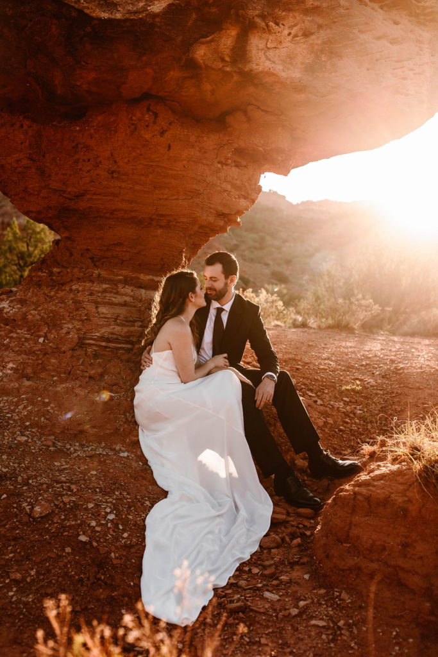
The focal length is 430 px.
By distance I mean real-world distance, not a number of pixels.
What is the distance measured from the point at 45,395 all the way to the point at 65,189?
8.39 ft

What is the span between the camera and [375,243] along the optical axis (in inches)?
628

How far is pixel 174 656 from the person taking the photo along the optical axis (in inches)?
85.3

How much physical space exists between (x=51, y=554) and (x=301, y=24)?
5119 millimetres

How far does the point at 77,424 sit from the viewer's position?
157 inches

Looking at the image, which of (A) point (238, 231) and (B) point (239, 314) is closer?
(B) point (239, 314)

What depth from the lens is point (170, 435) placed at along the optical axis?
11.5 ft

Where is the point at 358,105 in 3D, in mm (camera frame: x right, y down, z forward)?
(1626, -2604, 5066)

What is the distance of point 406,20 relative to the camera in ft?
15.5

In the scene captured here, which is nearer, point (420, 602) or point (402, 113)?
point (420, 602)

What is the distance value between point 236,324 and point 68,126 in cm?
310

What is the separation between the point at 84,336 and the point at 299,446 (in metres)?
2.61

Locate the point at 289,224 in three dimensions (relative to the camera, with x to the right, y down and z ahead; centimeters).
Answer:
(587, -861, 3606)

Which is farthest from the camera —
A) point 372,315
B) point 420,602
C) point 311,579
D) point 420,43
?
point 372,315

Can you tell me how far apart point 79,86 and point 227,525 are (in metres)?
4.57

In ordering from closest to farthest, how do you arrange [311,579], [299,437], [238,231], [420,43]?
[311,579]
[299,437]
[420,43]
[238,231]

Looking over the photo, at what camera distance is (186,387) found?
143 inches

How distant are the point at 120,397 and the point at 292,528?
208 centimetres

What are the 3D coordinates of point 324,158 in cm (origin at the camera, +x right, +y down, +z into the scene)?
(144, -231, 590)

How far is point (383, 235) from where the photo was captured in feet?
101

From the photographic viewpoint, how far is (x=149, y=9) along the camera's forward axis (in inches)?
157

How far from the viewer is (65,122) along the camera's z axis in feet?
16.7

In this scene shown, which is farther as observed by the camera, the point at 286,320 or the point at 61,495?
the point at 286,320
